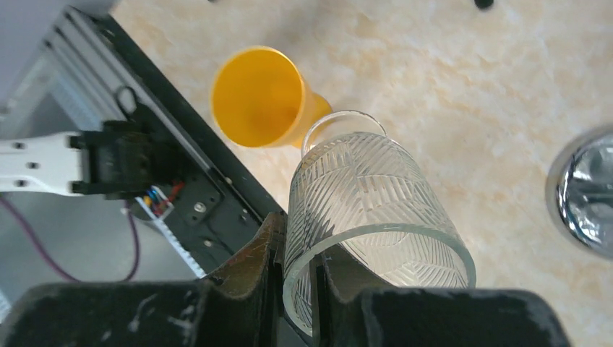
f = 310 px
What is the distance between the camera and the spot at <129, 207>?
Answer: Approximately 49.2 centimeters.
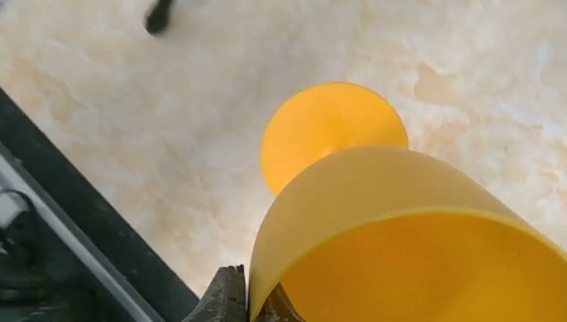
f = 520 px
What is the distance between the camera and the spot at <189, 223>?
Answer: Approximately 41.2 centimeters.
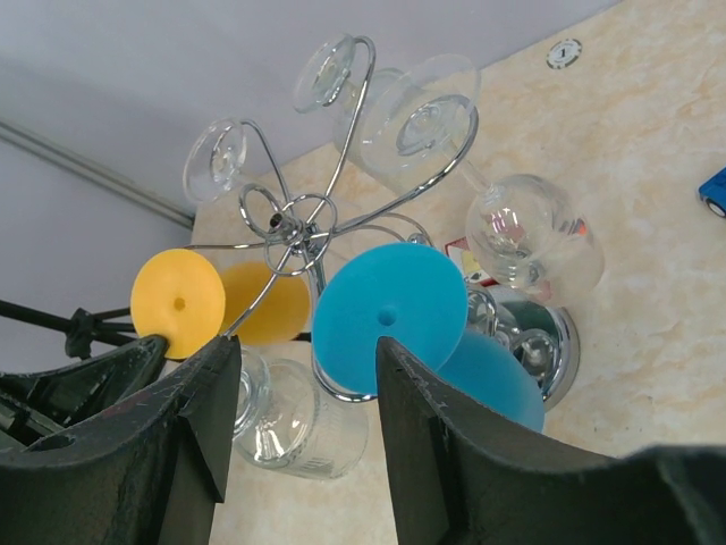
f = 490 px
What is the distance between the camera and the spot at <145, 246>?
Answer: Approximately 100.3 centimeters.
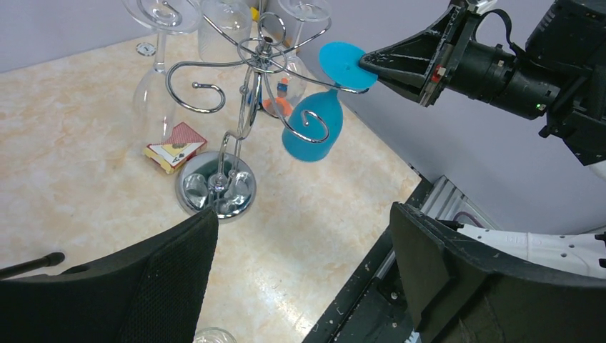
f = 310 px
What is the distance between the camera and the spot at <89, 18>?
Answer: Approximately 59.4 centimeters.
